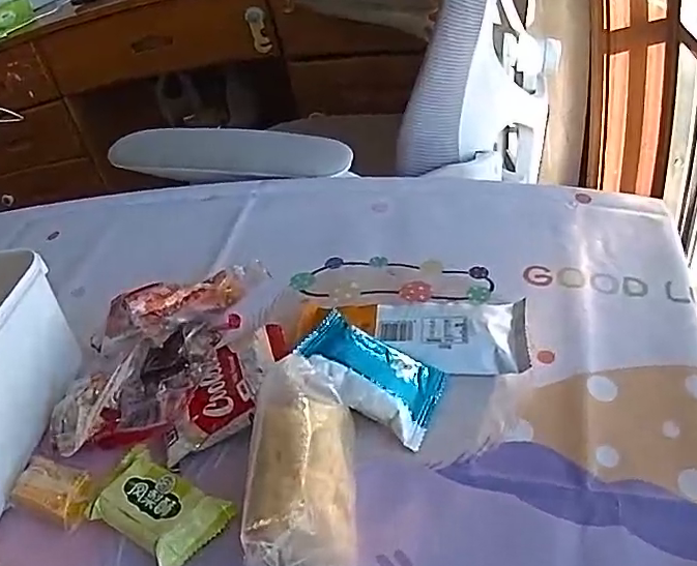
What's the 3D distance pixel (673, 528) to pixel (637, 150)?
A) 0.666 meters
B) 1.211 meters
A
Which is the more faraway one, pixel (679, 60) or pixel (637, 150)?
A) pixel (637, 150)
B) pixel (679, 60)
A
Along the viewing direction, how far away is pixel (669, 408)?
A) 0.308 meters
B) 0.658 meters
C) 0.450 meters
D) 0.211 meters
A
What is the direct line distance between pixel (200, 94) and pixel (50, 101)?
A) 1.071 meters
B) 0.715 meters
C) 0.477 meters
C
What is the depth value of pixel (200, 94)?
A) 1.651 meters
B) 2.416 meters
A
